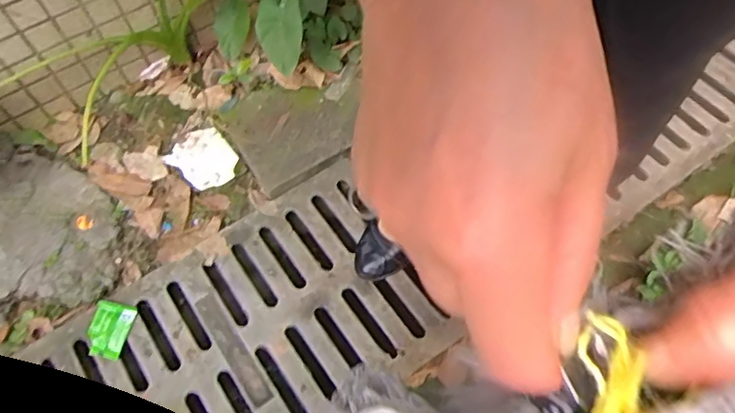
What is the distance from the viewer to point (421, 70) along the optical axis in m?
0.13

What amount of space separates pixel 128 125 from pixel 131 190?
12.7 centimetres

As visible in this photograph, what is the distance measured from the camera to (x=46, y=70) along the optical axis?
90.7 centimetres

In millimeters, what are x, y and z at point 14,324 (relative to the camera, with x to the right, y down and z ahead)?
(-550, 185, 871)

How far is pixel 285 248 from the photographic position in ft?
3.05

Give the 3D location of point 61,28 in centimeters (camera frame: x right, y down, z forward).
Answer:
(-47.9, -27.9, 87.4)

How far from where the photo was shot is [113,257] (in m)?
0.92

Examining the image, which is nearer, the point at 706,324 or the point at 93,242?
the point at 706,324

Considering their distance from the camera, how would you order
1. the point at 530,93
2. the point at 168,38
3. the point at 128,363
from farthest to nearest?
the point at 168,38 > the point at 128,363 > the point at 530,93

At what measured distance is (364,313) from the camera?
87.1cm

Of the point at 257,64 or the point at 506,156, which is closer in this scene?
the point at 506,156

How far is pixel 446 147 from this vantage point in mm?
128

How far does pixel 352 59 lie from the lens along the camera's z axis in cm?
105.6

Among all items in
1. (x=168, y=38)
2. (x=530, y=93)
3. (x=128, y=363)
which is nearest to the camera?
(x=530, y=93)

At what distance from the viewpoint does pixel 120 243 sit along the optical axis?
36.65 inches

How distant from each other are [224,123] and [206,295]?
318 mm

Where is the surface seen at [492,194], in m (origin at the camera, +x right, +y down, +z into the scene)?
(0.028, -0.003, 0.125)

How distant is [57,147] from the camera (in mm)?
989

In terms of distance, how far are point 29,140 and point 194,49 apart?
327mm

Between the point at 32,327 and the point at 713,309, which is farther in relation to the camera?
the point at 32,327

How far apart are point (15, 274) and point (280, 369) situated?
456 millimetres

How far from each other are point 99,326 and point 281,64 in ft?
1.65

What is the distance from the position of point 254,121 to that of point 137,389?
484 millimetres
